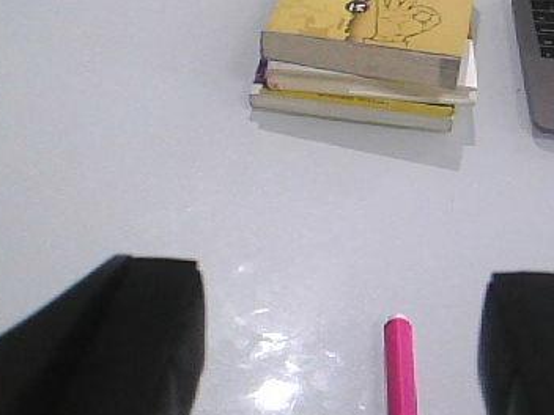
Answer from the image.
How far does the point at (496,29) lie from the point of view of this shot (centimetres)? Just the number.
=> 66.4
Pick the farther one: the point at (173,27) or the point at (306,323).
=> point at (173,27)
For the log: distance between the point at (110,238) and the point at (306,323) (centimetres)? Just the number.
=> 13.6
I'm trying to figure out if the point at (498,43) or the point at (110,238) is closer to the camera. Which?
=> point at (110,238)
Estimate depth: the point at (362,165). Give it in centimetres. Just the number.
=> 54.4
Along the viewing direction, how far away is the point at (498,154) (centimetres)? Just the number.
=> 55.2
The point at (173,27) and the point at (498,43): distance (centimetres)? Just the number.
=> 28.0
